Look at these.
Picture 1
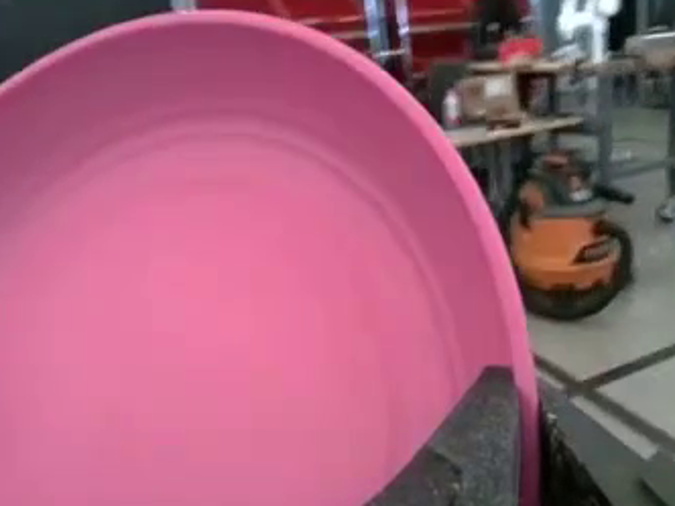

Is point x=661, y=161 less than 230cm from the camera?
no
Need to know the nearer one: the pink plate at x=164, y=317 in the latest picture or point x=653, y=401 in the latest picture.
pink plate at x=164, y=317 in the latest picture
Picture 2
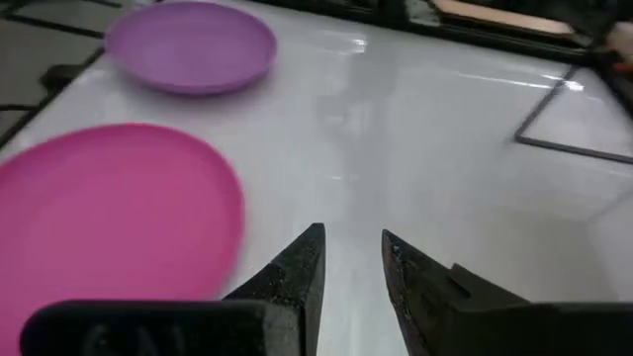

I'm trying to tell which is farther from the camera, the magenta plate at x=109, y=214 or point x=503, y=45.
point x=503, y=45
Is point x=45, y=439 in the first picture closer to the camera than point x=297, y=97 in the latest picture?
yes
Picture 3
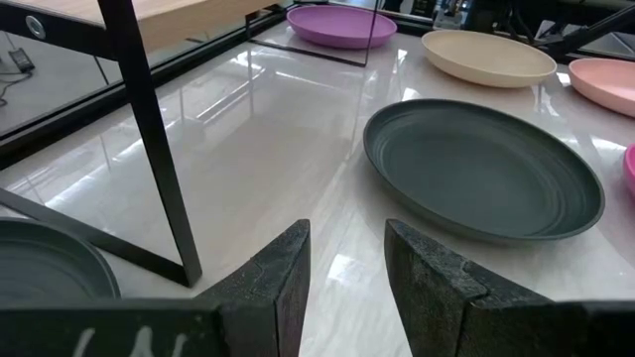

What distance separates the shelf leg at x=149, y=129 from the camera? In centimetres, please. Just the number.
12.8
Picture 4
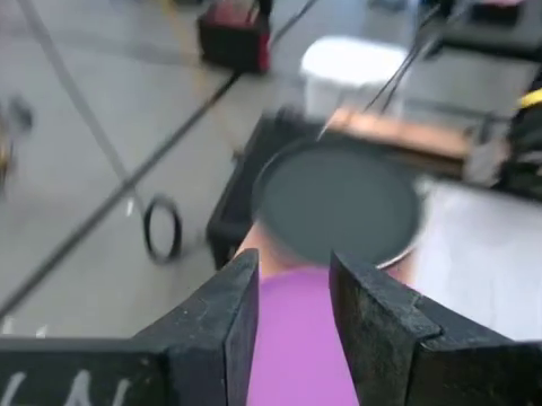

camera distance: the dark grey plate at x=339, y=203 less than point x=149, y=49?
yes
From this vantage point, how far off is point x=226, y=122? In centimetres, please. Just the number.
237.4
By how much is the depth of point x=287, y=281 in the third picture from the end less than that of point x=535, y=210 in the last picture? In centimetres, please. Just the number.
58.6
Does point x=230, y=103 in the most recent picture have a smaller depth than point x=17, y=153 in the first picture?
no
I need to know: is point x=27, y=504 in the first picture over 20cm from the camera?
no
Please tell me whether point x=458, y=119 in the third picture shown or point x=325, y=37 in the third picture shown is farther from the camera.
point x=325, y=37 in the third picture shown
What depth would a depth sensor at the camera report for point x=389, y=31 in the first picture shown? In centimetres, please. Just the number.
387.4
